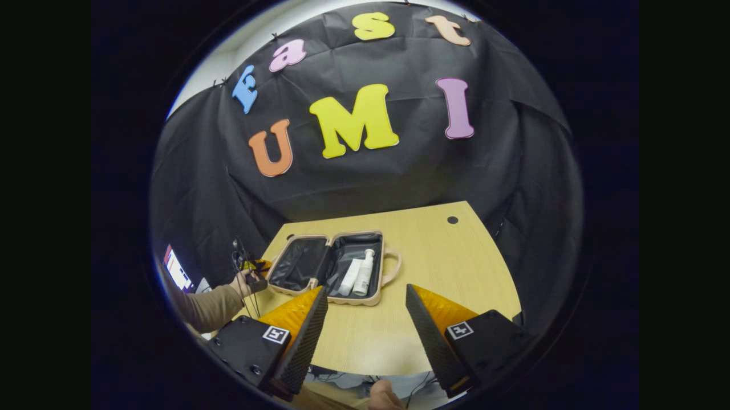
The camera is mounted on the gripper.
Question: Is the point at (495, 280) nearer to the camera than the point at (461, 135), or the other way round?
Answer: The point at (495, 280).

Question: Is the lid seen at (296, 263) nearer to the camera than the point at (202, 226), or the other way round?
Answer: The lid seen at (296, 263).

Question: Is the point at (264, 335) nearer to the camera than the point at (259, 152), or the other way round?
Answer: The point at (264, 335).

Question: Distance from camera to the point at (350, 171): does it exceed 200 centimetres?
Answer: No.

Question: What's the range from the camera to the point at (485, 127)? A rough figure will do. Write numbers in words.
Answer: Sixty-two centimetres.

